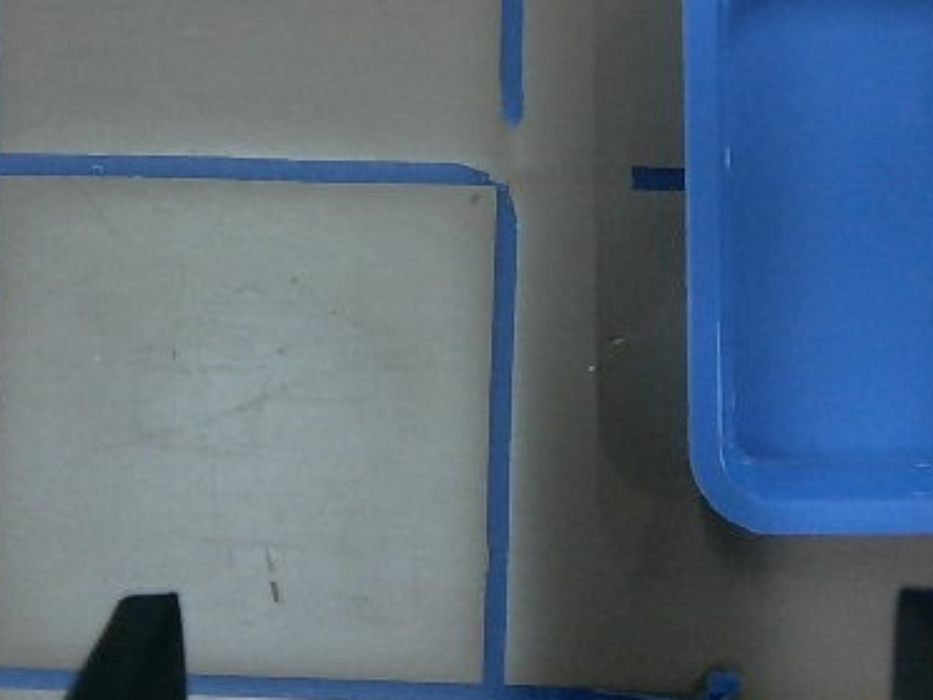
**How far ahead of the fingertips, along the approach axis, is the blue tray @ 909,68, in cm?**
37.7 cm

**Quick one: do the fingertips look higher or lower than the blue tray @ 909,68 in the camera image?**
Lower

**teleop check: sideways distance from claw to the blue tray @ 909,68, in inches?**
Right 7.5 in

